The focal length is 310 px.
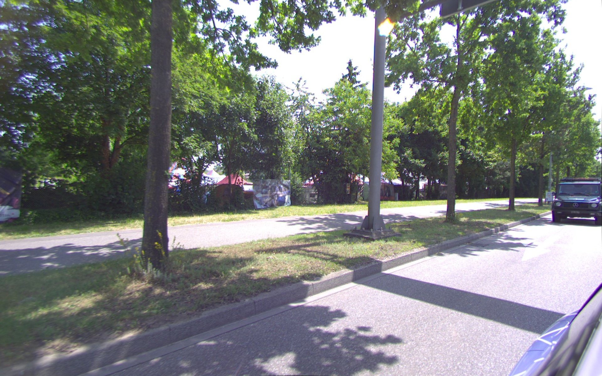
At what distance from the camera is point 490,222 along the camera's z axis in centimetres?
1178

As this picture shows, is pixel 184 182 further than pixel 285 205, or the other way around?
pixel 285 205

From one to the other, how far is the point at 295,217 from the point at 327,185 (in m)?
13.3

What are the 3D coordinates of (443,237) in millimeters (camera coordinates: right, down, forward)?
(3905, 1360, 8296)

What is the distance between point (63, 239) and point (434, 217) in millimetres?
12734

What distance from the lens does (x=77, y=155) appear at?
481 inches

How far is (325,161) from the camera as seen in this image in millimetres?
24174

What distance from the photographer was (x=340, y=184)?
25.6 metres

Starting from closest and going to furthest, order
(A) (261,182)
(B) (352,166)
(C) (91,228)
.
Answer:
(C) (91,228) < (A) (261,182) < (B) (352,166)

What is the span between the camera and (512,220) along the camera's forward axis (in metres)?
13.0

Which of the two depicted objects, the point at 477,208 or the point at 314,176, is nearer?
the point at 477,208

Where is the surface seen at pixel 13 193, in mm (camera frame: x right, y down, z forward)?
(-8771, 261, 9609)

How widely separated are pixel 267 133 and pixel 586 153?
130ft

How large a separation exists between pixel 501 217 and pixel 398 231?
6.98m

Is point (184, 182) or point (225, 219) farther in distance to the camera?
point (184, 182)

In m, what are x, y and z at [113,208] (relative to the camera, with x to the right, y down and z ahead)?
(-7.06, 0.91, 12.00)

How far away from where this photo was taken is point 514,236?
9.68 meters

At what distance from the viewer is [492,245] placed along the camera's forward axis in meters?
8.19

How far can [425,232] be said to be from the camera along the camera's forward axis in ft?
30.2

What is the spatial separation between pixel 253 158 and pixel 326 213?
891 cm

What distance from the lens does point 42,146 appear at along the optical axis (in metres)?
11.9

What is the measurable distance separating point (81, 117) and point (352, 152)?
55.0 feet

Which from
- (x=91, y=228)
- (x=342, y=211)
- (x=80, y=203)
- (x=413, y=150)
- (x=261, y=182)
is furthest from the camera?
(x=413, y=150)
